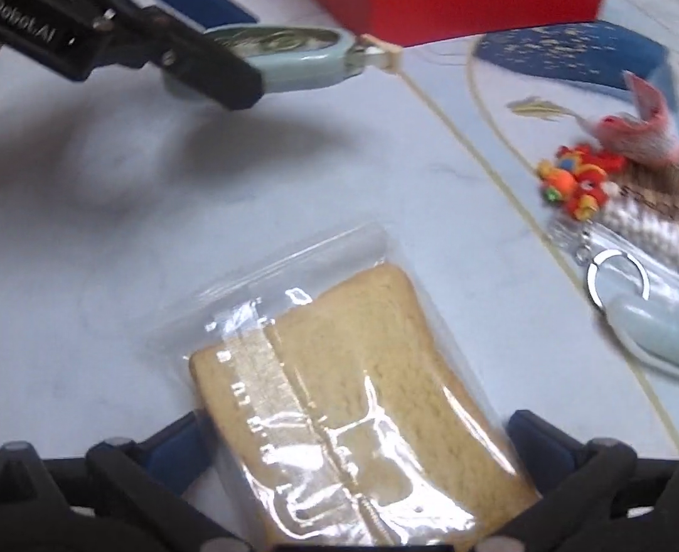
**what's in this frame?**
A wrist-camera view of a gripper at a slice of bread in a clear plastic wrapper on a pale surface, with another black robot arm, a red object, a pale green item and some colourful trinkets with a metal ring around it.

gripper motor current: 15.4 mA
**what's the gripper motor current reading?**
15.4 mA

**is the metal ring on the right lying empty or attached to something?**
attached to something

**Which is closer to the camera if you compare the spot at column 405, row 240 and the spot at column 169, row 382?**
spot at column 169, row 382

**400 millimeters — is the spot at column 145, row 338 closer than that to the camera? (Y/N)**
Y

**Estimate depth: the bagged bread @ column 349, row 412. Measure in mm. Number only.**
122

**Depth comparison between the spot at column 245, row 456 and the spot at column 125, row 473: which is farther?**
spot at column 245, row 456

